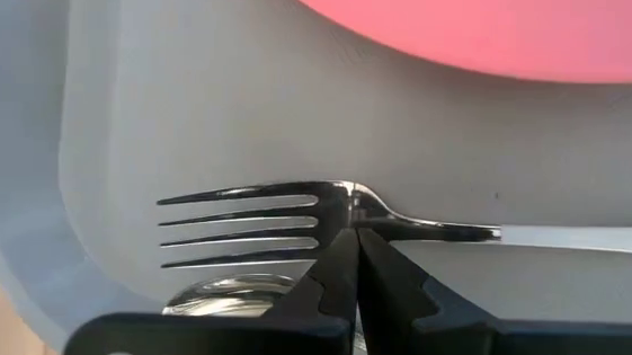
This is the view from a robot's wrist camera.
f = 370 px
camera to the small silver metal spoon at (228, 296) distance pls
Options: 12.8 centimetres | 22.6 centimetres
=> 12.8 centimetres
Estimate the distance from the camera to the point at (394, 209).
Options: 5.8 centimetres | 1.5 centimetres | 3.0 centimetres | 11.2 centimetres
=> 11.2 centimetres
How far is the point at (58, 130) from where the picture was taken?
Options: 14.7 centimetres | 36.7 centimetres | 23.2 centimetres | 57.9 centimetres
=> 14.7 centimetres
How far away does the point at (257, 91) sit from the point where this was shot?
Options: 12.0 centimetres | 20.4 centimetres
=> 12.0 centimetres
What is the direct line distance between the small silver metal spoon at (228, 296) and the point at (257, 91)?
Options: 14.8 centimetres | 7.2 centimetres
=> 7.2 centimetres
